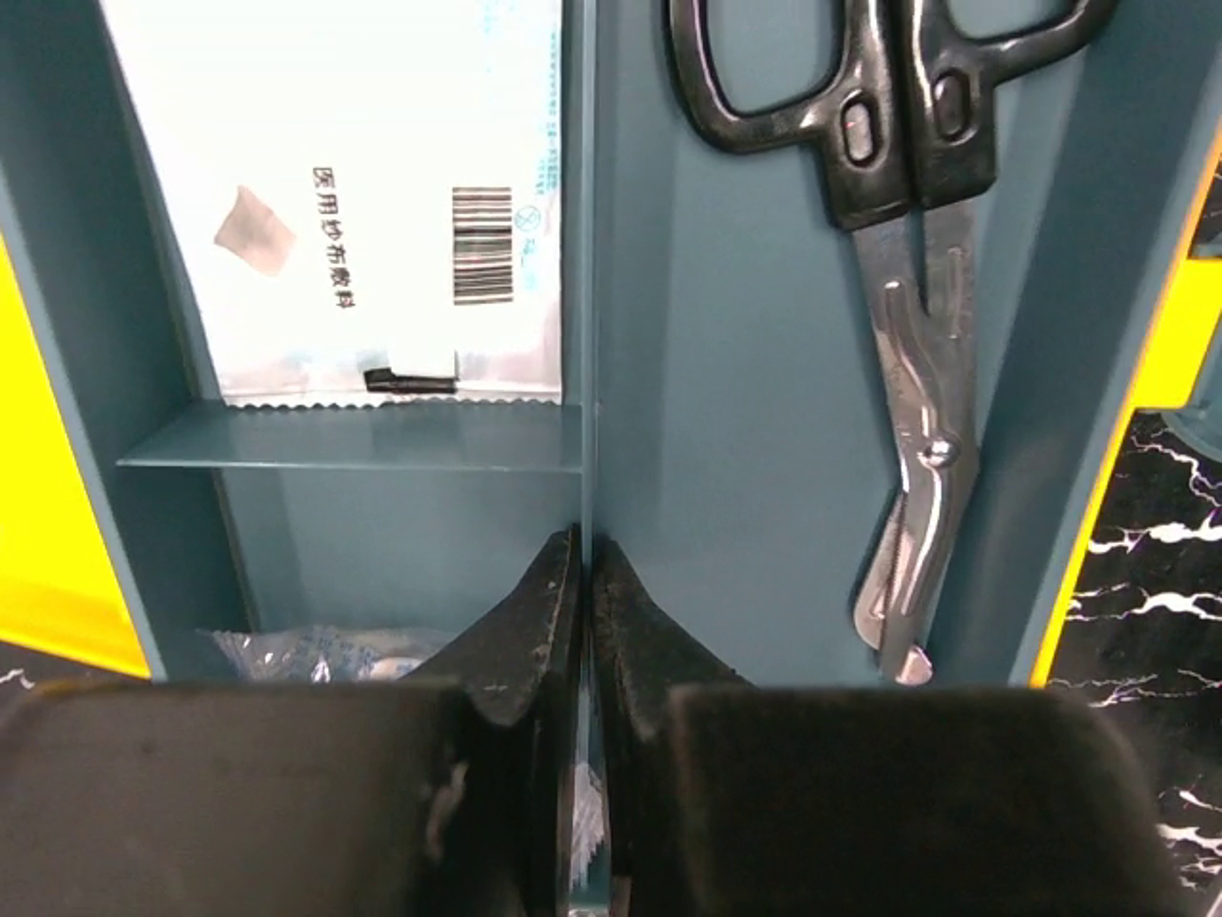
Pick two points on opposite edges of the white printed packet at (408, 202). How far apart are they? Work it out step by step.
Actual span ≈ 6.3 cm
Endpoints: (167, 202), (558, 202)
Apparent span = 558 - 167 = 391 px
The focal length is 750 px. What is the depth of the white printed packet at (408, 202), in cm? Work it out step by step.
Depth = focal length × actual span / apparent span = 750 × 6.3 / 391 = 12.1 cm
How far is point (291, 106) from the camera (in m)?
0.111
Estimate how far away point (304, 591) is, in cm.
15.5
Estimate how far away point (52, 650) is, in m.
0.225
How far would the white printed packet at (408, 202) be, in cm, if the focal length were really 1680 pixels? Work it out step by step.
Depth = focal length × actual span / apparent span = 1680 × 6.3 / 391 = 27.1 cm
